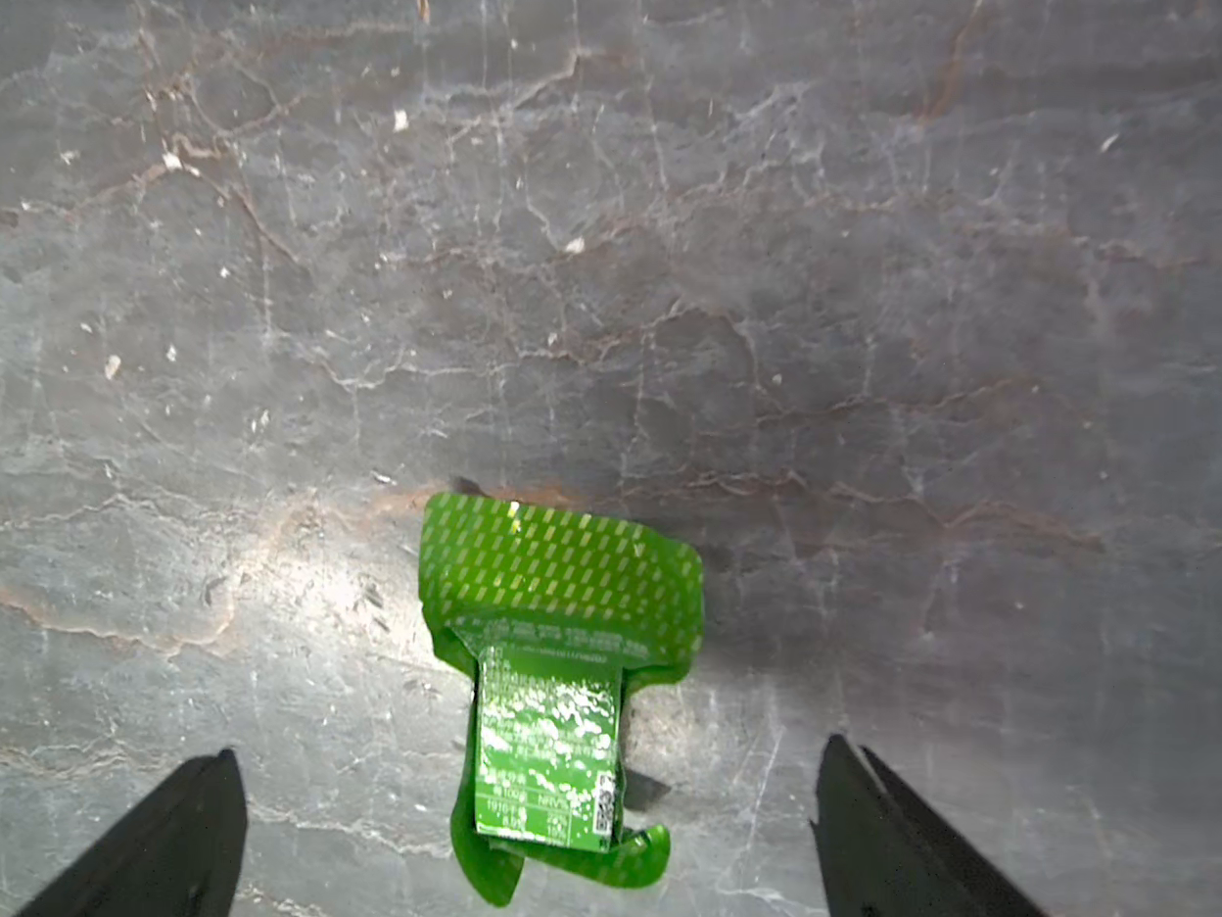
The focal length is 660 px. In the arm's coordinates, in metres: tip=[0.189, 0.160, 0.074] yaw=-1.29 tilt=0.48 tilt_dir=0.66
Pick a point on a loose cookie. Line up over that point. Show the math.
Loose cookie: at (549, 682)
Going straight down, the gripper lands at: (564, 687)
Gap right in the image ~ -0.004 m
Gap up in the image ~ 0.001 m
Image right, in the arm's axes = (cos(yaw), sin(yaw)) = (cos(-1.29), sin(-1.29)) = (0.277, -0.961)
Image up, in the arm's axes = (-sin(yaw), cos(yaw)) = (0.961, 0.277)
Move = gap right * image right + gap up * image up = -0.004 * (0.277, -0.961) + 0.001 * (0.961, 0.277) = (0.000, 0.004) m
Goal = tip + move = (0.189, 0.160) + (0.000, 0.004) = (0.189, 0.164) m
Length of the move = sqrt(0.000**2 + 0.004**2) = 0.004 m
Lined up before moving (within 0.02 m)? 0.004 < 0.02, so yes
